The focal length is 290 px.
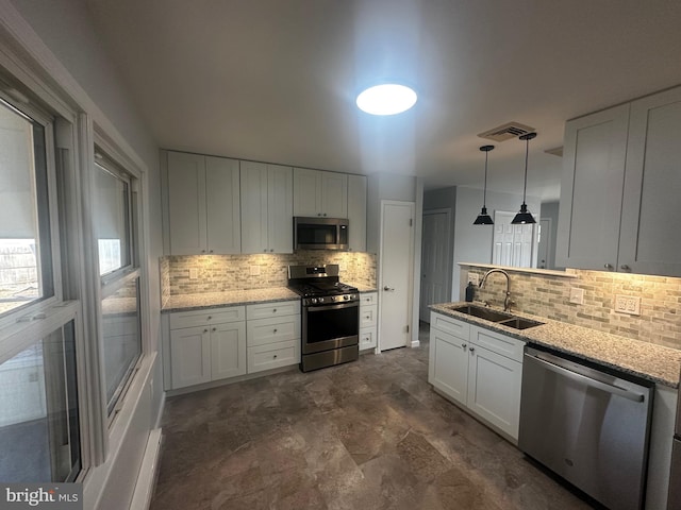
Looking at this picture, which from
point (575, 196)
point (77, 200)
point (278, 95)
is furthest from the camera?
point (575, 196)

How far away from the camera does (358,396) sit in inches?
114

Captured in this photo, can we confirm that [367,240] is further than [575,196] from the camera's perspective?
Yes

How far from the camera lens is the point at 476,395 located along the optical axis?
97.9 inches

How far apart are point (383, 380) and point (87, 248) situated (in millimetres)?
2923

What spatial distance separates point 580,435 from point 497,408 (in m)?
0.58

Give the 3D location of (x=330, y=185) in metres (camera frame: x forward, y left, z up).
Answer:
(3.78, 0.13, 0.91)

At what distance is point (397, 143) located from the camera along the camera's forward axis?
2.66 metres

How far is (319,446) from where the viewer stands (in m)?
2.21

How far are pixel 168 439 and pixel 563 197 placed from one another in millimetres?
3557

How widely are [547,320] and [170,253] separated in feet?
11.8

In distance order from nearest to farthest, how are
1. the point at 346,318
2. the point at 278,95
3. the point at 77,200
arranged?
the point at 77,200, the point at 278,95, the point at 346,318

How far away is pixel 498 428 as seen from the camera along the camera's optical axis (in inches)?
91.4

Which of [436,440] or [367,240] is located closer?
[436,440]

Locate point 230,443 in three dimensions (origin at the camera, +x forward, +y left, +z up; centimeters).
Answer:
(224, 85, -146)

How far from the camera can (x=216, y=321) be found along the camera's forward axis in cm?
299

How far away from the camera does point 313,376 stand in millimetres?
3297

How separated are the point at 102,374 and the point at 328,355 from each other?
8.48ft

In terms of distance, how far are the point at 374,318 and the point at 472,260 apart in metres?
2.24

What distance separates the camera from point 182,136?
2527 mm

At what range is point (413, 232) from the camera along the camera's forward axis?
161 inches

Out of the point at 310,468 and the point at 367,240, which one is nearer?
the point at 310,468

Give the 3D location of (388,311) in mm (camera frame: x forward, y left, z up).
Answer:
(4020, -672, -790)
